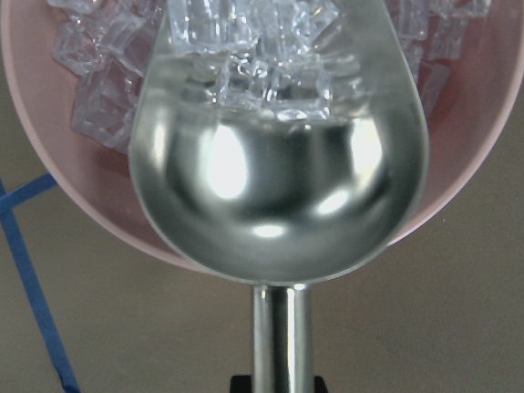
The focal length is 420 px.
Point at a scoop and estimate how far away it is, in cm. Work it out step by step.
Position in the image: (280, 205)
Endpoints: (158, 232), (426, 145)
Size in pixels = √((426 - 158)² + (232 - 145)²) = 282 px
Actual size ≈ 9.9 cm
Depth = focal length · actual size / size in pixels = 420 · 9.9 / 282 = 14.7 cm
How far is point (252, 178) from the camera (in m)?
0.155
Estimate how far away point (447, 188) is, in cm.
15.5
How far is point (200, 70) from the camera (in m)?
0.164
